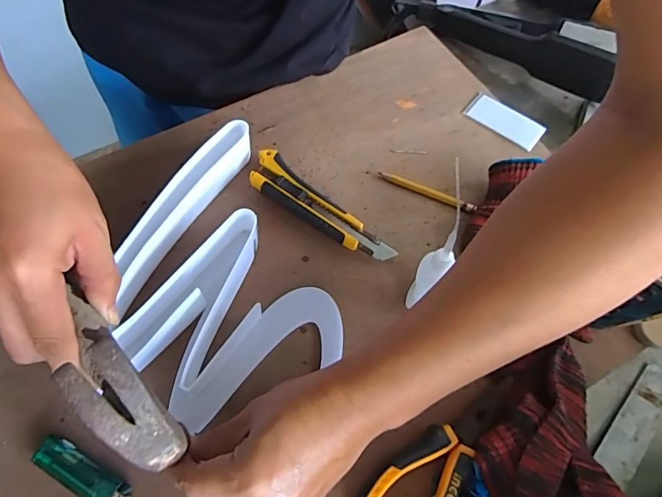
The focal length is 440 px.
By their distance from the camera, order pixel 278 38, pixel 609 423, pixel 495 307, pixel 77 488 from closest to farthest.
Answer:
pixel 495 307 < pixel 77 488 < pixel 609 423 < pixel 278 38

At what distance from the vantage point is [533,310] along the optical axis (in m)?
0.239

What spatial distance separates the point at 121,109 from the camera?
1.929 feet

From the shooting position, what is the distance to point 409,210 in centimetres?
44.2

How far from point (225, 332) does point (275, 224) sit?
0.115 meters

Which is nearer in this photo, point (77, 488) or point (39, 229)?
point (39, 229)

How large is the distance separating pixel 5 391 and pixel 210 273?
187 mm

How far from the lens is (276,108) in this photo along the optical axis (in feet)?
1.590

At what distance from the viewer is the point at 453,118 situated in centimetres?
50.1

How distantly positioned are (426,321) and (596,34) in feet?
1.431

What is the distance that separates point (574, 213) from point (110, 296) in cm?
27.1

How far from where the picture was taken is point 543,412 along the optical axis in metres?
0.329

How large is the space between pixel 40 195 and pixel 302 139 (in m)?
0.284

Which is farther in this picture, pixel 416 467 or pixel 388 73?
pixel 388 73

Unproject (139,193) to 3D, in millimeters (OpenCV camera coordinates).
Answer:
(-192, -55, 422)

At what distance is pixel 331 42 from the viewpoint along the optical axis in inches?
19.96

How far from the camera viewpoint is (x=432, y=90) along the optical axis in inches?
20.27

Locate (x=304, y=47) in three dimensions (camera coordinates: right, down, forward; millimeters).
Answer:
(-30, -213, 471)

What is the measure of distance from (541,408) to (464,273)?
5.40 inches

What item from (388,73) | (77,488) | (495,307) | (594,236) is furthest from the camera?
(388,73)

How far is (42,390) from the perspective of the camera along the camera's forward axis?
326mm

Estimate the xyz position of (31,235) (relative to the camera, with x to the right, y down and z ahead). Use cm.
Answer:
(-16.4, -0.7, 22.5)
